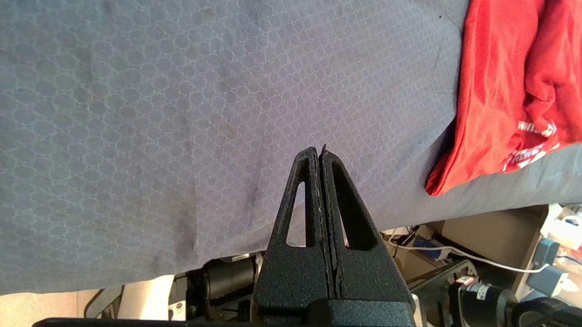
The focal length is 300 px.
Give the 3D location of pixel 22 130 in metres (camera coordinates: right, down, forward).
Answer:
(-0.113, -0.016, 0.124)

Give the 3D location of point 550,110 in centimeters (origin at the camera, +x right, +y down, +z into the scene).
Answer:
(34.0, -7.5, 38.1)

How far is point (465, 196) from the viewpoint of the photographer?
43.5cm

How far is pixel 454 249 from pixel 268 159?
4.453 feet

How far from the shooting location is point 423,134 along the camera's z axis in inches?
11.69

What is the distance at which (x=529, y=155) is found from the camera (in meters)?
0.404

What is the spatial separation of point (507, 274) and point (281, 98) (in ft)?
4.474

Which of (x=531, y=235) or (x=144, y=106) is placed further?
(x=531, y=235)

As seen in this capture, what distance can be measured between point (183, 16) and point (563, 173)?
85.9 cm

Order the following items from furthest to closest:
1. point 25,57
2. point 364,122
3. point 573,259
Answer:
point 573,259, point 364,122, point 25,57

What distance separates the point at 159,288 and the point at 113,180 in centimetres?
44.2

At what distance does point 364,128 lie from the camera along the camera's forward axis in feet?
0.801

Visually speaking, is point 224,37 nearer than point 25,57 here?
No

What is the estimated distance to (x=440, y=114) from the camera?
0.994ft

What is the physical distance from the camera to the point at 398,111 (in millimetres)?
264

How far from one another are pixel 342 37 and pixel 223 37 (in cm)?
8.8

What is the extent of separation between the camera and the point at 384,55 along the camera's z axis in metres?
0.233

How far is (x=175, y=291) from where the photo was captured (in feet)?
1.901

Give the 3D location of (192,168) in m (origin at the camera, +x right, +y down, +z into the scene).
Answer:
(-0.057, 0.001, 0.172)

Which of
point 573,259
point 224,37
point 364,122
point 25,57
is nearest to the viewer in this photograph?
point 25,57

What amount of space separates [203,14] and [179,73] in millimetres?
32

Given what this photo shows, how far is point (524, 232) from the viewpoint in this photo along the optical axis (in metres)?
1.080

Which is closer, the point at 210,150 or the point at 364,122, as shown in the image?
the point at 210,150
